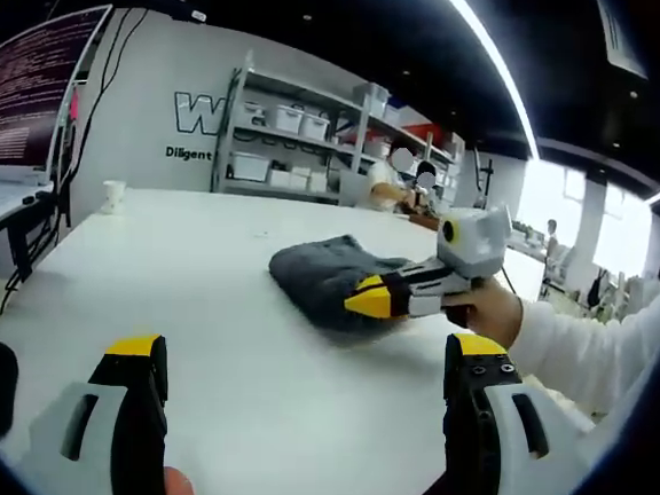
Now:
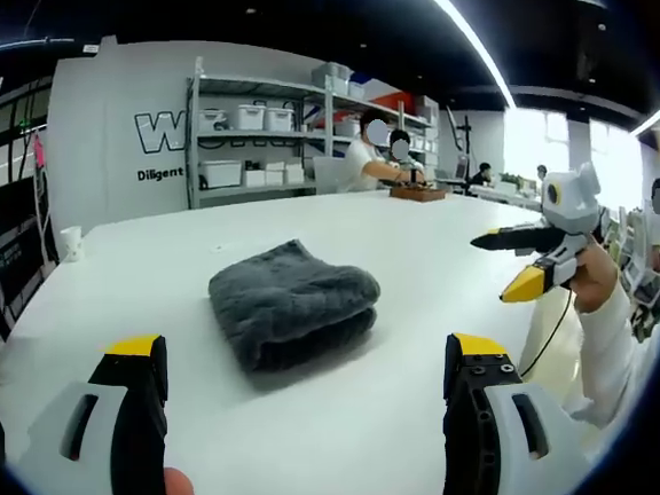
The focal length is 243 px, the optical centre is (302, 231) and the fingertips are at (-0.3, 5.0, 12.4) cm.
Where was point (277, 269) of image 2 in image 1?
[341, 254]
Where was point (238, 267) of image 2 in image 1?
[304, 247]
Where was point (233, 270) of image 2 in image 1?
[299, 249]
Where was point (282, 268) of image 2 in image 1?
[344, 254]
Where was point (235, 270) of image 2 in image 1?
[302, 249]
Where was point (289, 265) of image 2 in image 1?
[349, 253]
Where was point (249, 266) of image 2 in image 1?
[313, 248]
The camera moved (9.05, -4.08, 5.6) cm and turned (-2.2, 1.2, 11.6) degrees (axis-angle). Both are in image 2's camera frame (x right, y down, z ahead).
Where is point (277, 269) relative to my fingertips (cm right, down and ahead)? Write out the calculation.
In image 1: (341, 254)
Lens distortion: small
Without the rotation = (341, 254) rotated by (2.2, -1.2, -11.6) degrees = (339, 237)
Shift in x = 339 − 277 = 62 px
Pixels from centre = 339 − 302 = 37 px
Depth = (focal length × move right − pixels from centre × move ahead) ÷ shift = (243 × 9.05 − 37 × 5.6) ÷ 62 = (2199.15 − 207.2) ÷ 62 = 1991.95 ÷ 62 = 32.1 cm
Right of the camera = (x − centre x) × depth ÷ focal length = (277 − 302) × 32.1 ÷ 243 = -3.3 cm
Down from the camera = (y − centre y) × depth ÷ focal length = (269 − 231) × 32.1 ÷ 243 = 5.0 cm
From the fingertips = (right, down, depth) − fingertips = (-3.3, 5.0, 32.1) − (-0.3, 5.0, 12.4) = (-3.0, 0.0, 19.7) cm
Is that point where the fingertips would close? no
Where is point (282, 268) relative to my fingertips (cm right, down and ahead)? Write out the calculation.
In image 1: (344, 254)
Lens distortion: small
Without the rotation = (344, 254) rotated by (2.2, -1.2, -11.6) degrees = (342, 236)
Shift in x = 342 − 282 = 60 px
Pixels from centre = 342 − 302 = 40 px
Depth = (focal length × move right − pixels from centre × move ahead) ÷ shift = (243 × 9.05 − 40 × 5.6) ÷ 60 = (2199.15 − 224) ÷ 60 = 1975.15 ÷ 60 = 32.9 cm
Right of the camera = (x − centre x) × depth ÷ focal length = (282 − 302) × 32.9 ÷ 243 = -2.7 cm
Down from the camera = (y − centre y) × depth ÷ focal length = (268 − 231) × 32.9 ÷ 243 = 5.0 cm
From the fingertips = (right, down, depth) − fingertips = (-2.7, 5.0, 32.9) − (-0.3, 5.0, 12.4) = (-2.4, 0.0, 20.5) cm
Is that point where the fingertips would close? no
